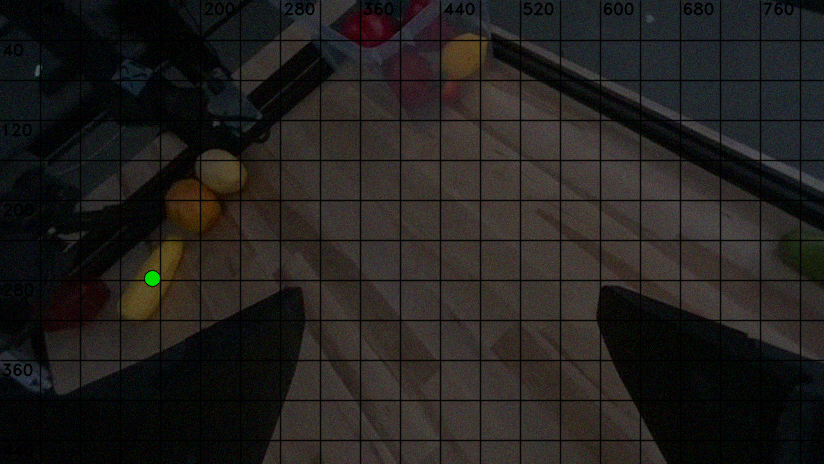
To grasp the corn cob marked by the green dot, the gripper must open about 0.043 m.
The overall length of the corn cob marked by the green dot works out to 0.120 m.
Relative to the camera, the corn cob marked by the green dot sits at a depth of 0.533 m.
